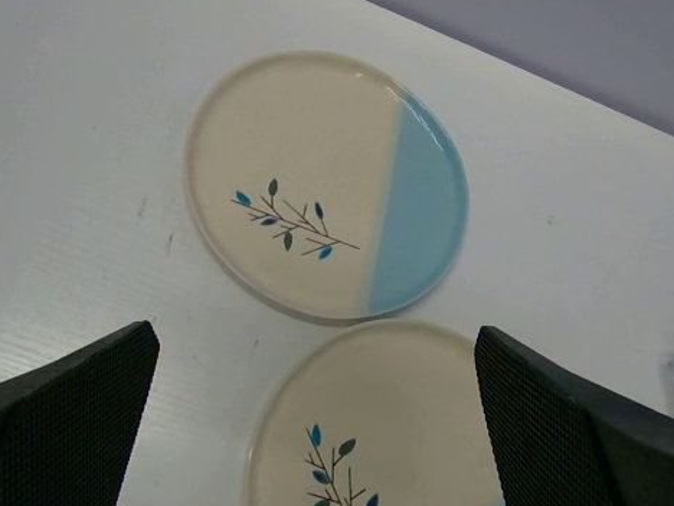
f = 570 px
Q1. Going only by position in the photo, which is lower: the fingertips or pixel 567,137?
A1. the fingertips

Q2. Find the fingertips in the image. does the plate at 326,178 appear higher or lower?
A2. higher

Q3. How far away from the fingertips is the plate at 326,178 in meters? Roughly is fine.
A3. 0.27 metres

